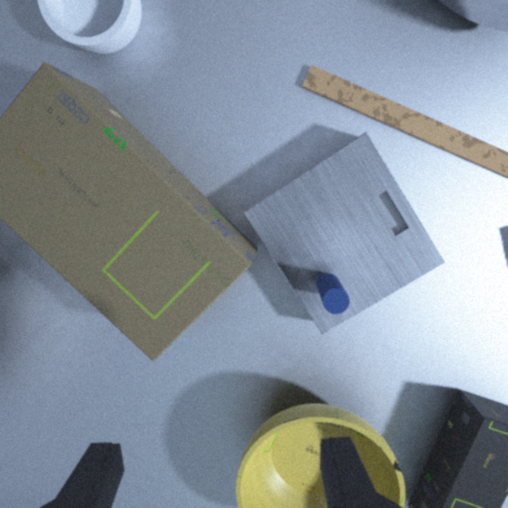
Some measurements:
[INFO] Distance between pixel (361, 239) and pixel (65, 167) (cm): 13
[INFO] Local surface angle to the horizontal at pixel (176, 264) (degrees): 0
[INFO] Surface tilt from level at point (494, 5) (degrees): 90
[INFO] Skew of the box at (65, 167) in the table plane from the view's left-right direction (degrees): 44
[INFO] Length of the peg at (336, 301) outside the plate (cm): 3
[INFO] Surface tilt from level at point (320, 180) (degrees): 0
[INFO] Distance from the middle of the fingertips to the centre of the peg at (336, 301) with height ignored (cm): 4
